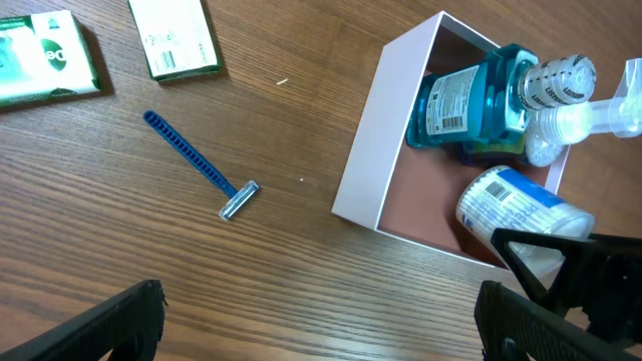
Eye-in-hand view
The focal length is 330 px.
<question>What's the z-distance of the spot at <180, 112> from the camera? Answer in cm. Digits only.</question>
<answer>28.9</answer>
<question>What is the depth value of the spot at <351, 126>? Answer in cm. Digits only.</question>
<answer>34.4</answer>
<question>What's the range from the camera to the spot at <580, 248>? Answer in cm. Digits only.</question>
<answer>21.4</answer>
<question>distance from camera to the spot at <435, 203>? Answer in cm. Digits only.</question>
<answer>38.6</answer>
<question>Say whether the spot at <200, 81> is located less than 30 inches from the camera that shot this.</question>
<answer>Yes</answer>
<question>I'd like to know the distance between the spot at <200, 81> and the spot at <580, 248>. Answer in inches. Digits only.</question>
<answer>12.7</answer>
